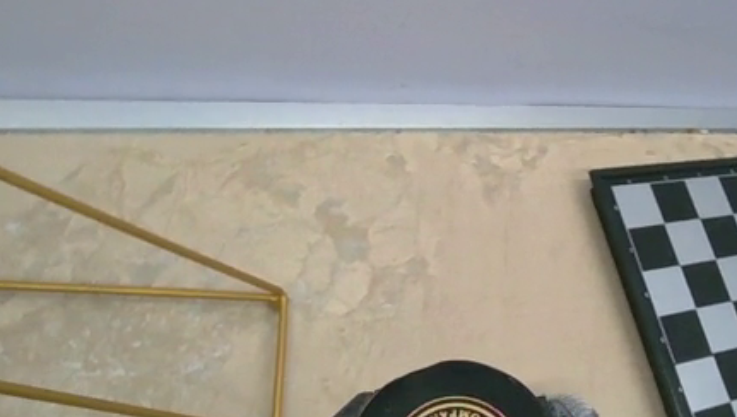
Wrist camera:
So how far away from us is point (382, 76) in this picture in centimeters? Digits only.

55.2

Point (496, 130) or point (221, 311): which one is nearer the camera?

point (221, 311)

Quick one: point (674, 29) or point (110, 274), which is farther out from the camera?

point (674, 29)

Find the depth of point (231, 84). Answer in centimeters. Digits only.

53.9

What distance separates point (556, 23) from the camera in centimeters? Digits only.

52.6

